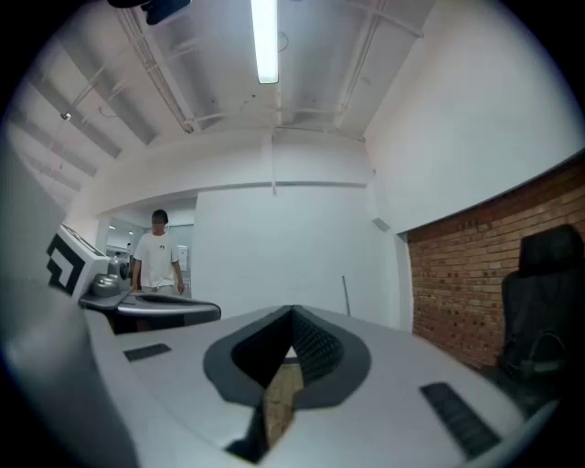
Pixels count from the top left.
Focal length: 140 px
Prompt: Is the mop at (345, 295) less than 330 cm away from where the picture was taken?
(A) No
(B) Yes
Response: (B) Yes

